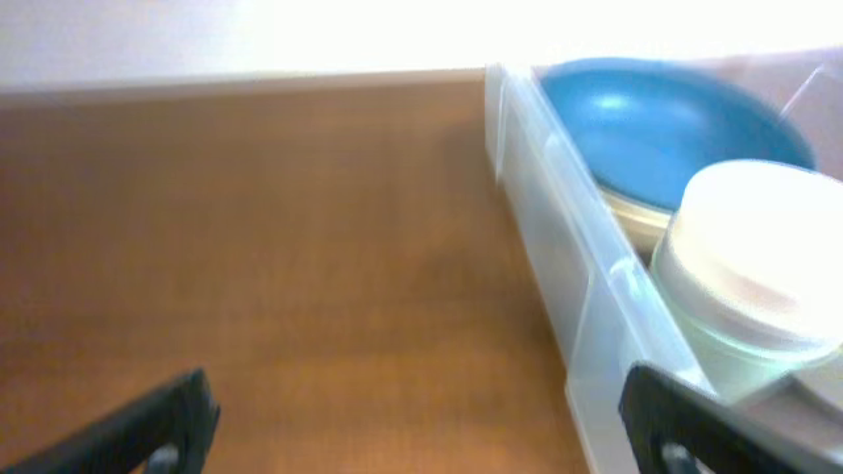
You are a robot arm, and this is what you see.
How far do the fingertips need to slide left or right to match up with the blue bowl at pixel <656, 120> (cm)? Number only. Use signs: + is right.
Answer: +21.5
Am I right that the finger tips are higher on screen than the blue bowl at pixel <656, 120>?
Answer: no
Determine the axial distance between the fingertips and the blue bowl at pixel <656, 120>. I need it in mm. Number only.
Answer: 329
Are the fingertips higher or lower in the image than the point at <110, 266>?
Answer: lower
